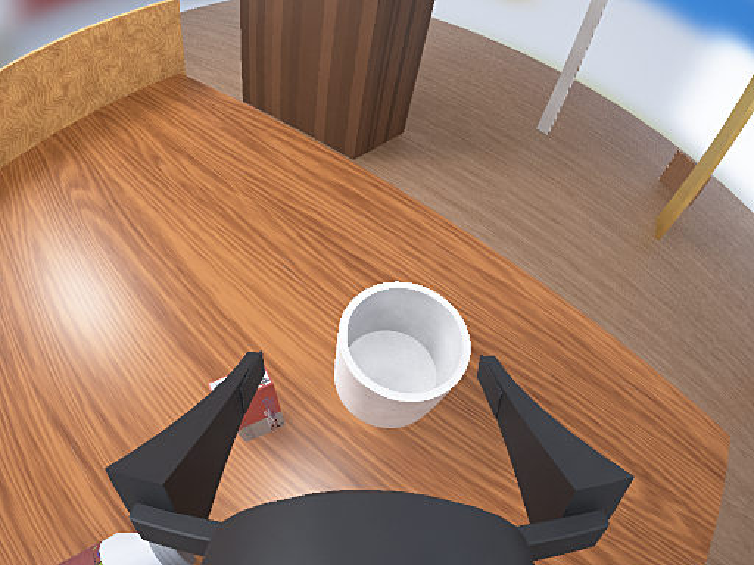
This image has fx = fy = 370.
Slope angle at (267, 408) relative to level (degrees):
90
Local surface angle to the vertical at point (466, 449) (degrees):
90
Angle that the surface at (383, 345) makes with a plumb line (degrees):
90
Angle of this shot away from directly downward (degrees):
38
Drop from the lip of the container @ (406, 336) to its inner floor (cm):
5.5
